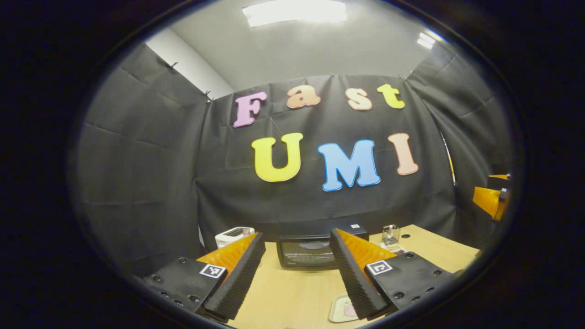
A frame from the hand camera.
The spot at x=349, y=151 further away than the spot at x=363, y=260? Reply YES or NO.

YES.

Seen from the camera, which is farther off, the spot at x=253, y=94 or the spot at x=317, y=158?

spot at x=253, y=94

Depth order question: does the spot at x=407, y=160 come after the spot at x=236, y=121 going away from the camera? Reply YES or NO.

NO.

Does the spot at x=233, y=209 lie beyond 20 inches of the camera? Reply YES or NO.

YES.

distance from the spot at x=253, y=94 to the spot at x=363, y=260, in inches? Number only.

55.5

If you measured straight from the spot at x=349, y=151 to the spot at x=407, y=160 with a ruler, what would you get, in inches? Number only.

17.7

